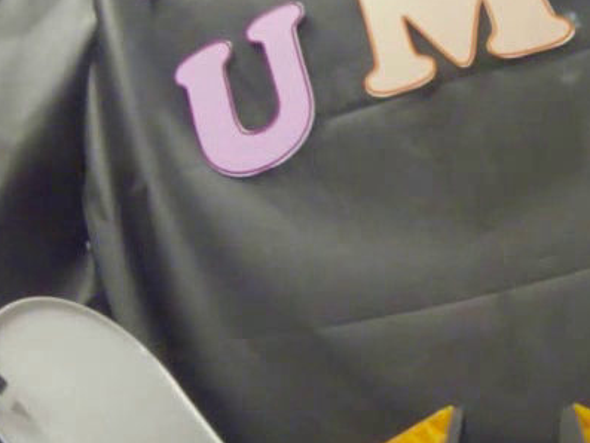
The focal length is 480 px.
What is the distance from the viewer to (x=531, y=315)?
2.098 feet

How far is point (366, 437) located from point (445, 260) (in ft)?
1.279

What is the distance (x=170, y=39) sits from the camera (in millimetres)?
938

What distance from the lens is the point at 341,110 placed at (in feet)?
2.518

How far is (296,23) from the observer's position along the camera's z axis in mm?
811

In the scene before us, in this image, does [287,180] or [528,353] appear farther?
[287,180]

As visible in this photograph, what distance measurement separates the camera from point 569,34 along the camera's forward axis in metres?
0.611

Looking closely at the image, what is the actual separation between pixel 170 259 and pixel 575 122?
77.3 cm

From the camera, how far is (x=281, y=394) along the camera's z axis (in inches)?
32.18

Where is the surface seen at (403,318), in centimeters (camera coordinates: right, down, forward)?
(16.1, 17.4, 72.1)

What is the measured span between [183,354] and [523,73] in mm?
844

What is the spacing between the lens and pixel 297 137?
31.36 inches

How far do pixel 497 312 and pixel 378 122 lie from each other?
388 millimetres

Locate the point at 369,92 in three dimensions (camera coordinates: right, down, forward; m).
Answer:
(0.111, -0.235, 0.744)

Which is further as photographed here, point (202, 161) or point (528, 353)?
point (202, 161)

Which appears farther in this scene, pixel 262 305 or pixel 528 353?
pixel 262 305

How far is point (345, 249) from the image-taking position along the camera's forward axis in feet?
2.489

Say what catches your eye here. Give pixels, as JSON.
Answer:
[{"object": "toilet lid", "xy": [95, 422]}]
